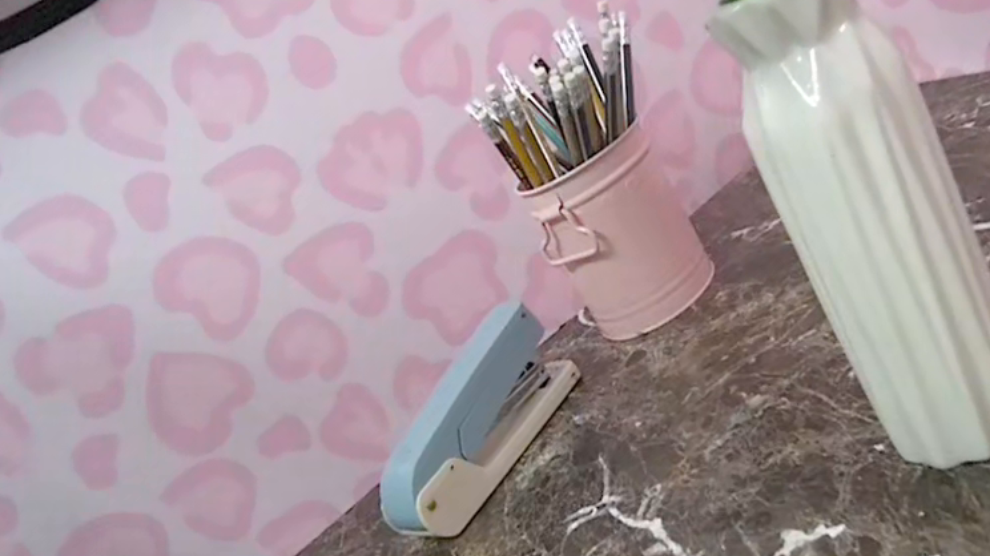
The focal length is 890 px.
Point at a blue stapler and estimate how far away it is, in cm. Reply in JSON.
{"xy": [500, 394], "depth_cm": 54.7}
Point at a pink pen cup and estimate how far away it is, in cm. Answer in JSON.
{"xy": [615, 222], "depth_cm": 56.5}
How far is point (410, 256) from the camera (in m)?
0.712
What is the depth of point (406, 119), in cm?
69.9
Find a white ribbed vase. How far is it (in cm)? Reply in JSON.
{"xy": [837, 117], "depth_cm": 28.5}
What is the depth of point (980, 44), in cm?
68.6
